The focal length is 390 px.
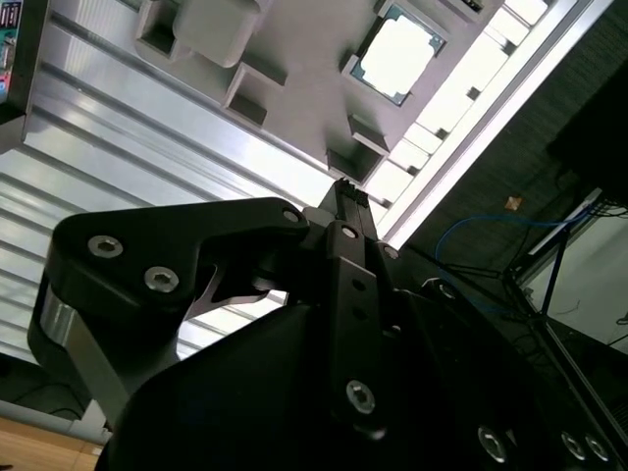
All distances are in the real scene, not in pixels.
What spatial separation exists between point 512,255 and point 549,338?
0.371 metres

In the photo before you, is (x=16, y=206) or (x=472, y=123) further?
(x=16, y=206)

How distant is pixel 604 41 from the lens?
1.013 m

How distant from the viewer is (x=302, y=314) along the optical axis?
87 mm

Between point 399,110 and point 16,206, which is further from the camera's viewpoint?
point 16,206

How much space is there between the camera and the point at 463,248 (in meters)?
1.373

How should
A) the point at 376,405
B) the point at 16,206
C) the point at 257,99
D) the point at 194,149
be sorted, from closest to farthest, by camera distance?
the point at 376,405 < the point at 257,99 < the point at 194,149 < the point at 16,206

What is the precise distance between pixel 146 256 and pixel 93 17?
293mm

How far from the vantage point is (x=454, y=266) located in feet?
4.640

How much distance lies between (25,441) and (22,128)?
2.623ft

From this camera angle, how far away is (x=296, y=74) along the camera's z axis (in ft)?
0.983

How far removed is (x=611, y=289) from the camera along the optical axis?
1317 millimetres

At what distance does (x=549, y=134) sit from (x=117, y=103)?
1.216 meters

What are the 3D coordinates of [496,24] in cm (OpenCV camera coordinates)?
(13.7, -15.7, 28.7)

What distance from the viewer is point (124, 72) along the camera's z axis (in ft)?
1.003

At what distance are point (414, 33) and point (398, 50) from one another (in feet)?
0.049

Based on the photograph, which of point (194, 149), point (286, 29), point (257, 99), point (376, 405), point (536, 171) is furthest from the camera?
point (536, 171)

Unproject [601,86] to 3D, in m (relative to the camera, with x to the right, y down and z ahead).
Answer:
(0.805, -0.412, 1.073)

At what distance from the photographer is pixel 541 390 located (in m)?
0.091

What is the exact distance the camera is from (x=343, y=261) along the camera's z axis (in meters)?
0.102

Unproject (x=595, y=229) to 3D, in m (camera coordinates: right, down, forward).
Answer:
(0.865, -0.015, 1.177)

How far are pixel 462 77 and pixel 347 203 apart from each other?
21.7 centimetres

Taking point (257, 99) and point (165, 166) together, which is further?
point (165, 166)
